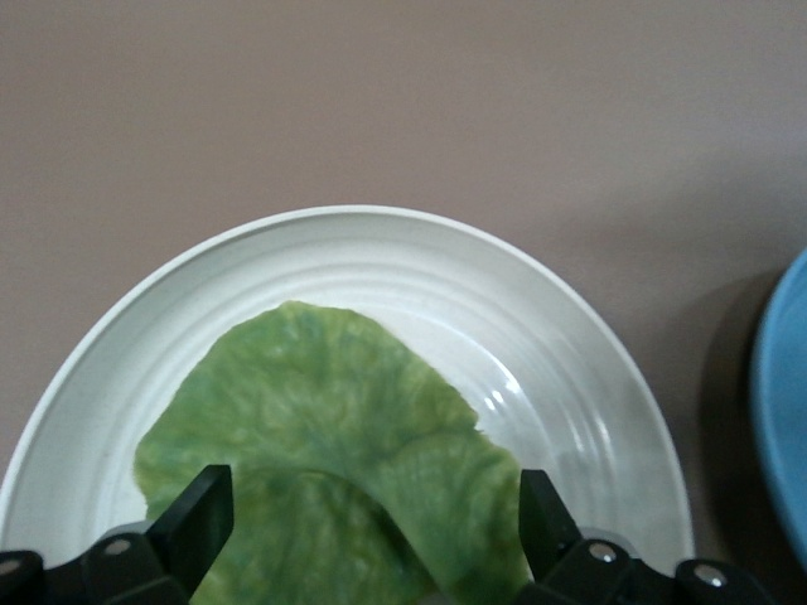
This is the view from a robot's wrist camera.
Q1. Which lateral direction should the end effector move to get clear of the lettuce at pixel x=328, y=443?
A1. right

Q2. What should the robot do to move the beige plate at pixel x=378, y=264 to where the lettuce at pixel x=328, y=443 is? Give the distances along the camera's left/right, up/down and forward/back. Give it in m. Roughly is fine.
A2. 0.01 to the left / 0.06 down / 0.03 back

